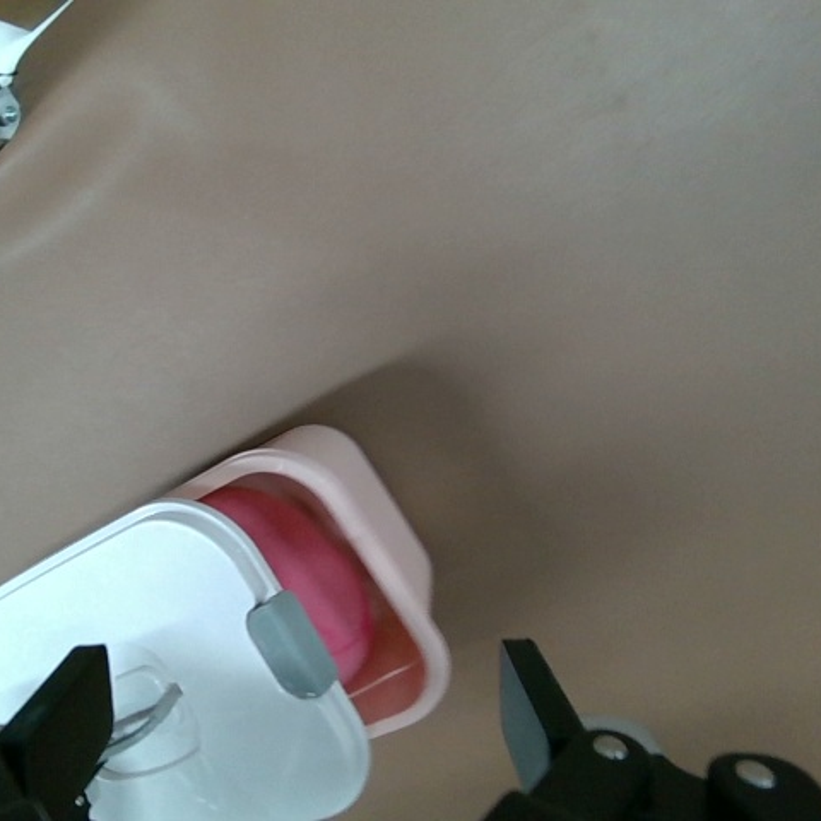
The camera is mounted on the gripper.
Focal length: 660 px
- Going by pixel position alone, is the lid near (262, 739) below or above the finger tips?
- Below.
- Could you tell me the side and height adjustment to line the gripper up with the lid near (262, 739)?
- Left 1.3 inches and down 5.2 inches.
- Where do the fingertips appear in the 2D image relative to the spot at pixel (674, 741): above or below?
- Above.
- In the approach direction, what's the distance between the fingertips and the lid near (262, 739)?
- 6.6 inches.
